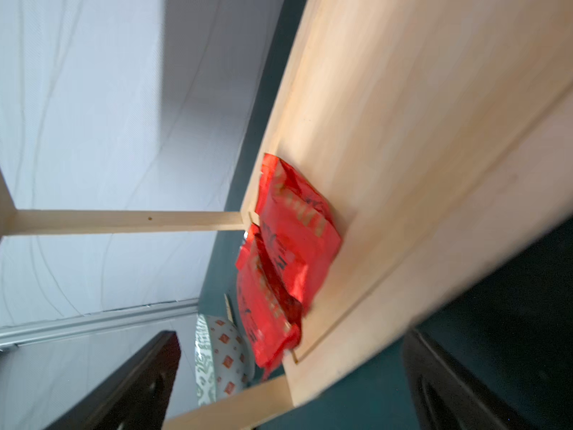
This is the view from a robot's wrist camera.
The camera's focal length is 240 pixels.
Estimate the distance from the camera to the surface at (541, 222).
7 cm
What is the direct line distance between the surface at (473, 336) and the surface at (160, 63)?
35 cm
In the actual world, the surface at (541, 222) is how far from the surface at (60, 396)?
74 cm
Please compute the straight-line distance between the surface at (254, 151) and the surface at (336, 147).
20 cm
